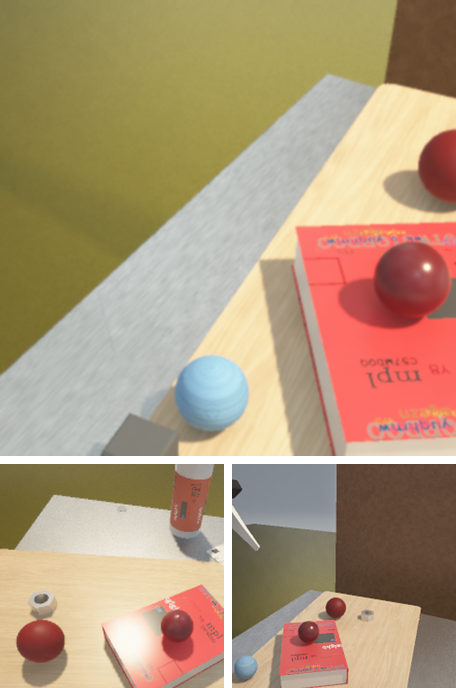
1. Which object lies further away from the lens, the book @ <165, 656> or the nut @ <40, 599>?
The nut.
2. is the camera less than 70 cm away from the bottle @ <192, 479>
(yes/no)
Yes.
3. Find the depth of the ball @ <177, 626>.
Approx. 27.7 cm.
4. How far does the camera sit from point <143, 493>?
Approx. 205.7 cm.
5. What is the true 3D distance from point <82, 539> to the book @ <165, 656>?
Approx. 32.2 cm.
